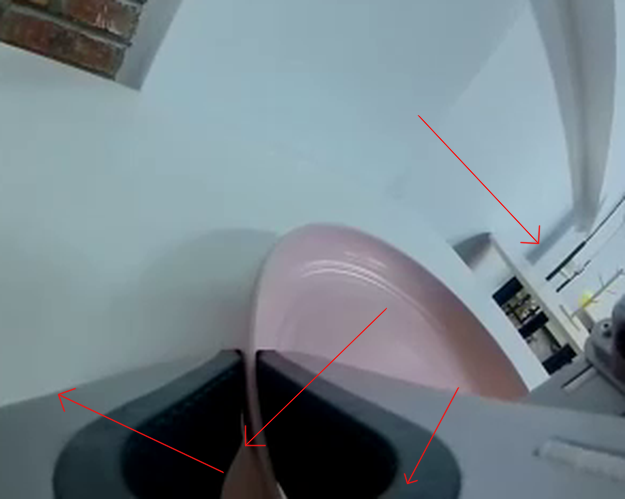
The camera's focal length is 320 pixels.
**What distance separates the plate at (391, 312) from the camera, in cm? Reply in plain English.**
The distance from the camera to the plate at (391, 312) comes out to 23.5 centimetres.

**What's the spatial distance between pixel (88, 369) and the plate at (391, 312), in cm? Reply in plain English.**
Measured in 3D, the distance from pixel (88, 369) to the plate at (391, 312) is 19.4 centimetres.

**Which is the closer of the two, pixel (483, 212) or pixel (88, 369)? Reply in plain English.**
Looking at pixel (483, 212) and pixel (88, 369), what sits nearer the lens is pixel (88, 369).

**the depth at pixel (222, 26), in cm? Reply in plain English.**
The camera sees pixel (222, 26) at a depth of 24.2 centimetres.

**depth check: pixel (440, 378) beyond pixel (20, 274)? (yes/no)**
yes

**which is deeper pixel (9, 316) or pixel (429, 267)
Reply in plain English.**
Comparing pixel (429, 267) and pixel (9, 316), the more distant object is pixel (429, 267).

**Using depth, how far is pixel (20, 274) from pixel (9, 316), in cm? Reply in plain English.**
Going straight from pixel (20, 274) to pixel (9, 316) covers 1.9 centimetres.

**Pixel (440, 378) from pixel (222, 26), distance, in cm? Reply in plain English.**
A straight line from pixel (440, 378) to pixel (222, 26) would be 34.0 centimetres long.

